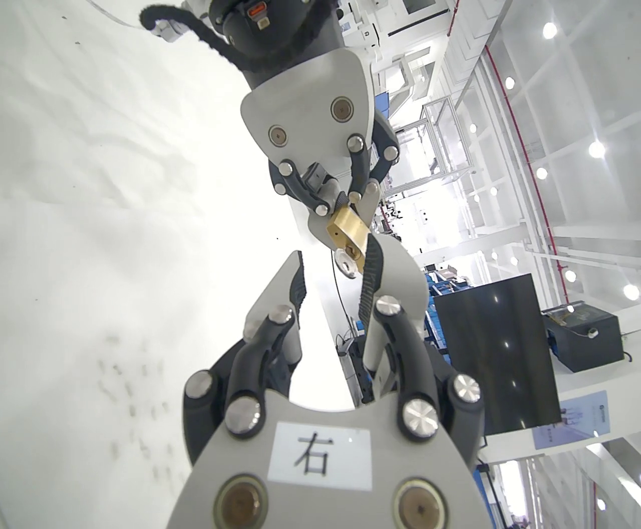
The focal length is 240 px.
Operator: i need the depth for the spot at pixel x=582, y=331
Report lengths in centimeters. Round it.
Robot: Roughly 296 cm.
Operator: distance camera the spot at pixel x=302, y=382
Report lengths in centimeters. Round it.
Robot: Roughly 36 cm.
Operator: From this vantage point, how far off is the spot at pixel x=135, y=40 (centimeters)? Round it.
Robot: Roughly 23 cm.
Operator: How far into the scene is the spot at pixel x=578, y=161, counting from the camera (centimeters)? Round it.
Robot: Roughly 396 cm.
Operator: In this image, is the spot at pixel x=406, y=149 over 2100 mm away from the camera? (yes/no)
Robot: Yes.
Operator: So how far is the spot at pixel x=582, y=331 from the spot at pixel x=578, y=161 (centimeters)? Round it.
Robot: Roughly 300 cm.
